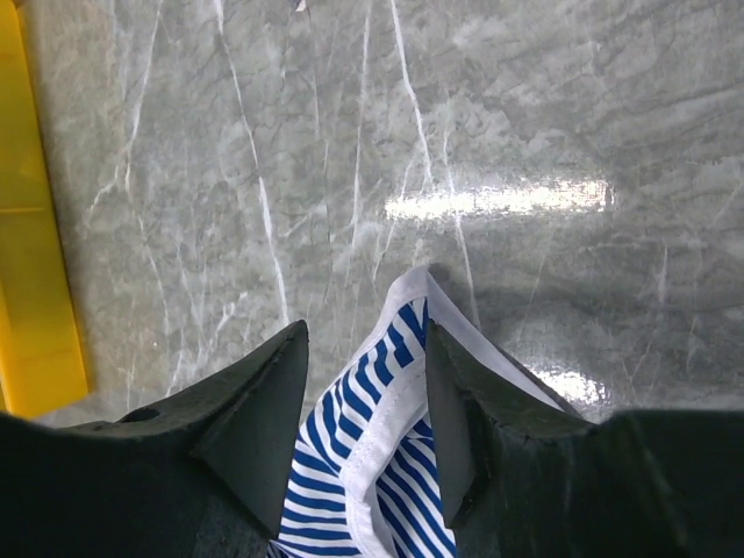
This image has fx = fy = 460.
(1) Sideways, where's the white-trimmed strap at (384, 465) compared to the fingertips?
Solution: 0.007 meters to the right
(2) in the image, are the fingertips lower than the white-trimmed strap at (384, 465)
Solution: no
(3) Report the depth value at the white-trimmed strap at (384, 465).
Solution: ~0.189 meters
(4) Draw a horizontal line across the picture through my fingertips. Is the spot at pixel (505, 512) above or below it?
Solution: below
